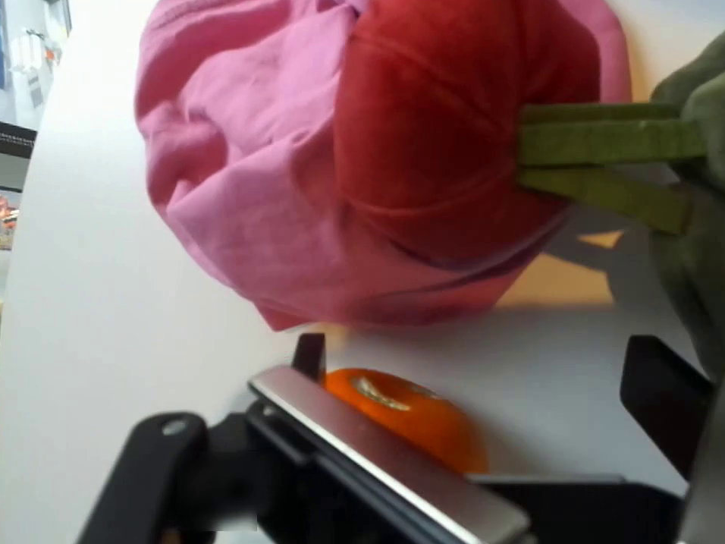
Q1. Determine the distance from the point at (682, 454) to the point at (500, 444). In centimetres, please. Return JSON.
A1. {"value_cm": 9.8}

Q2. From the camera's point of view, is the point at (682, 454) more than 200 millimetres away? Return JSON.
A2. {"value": false}

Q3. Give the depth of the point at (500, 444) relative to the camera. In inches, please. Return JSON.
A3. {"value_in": 8.8}

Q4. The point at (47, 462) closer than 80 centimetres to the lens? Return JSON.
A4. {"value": true}

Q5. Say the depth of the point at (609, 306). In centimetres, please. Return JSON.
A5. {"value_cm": 20.7}

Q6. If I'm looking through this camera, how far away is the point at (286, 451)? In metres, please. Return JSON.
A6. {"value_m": 0.099}

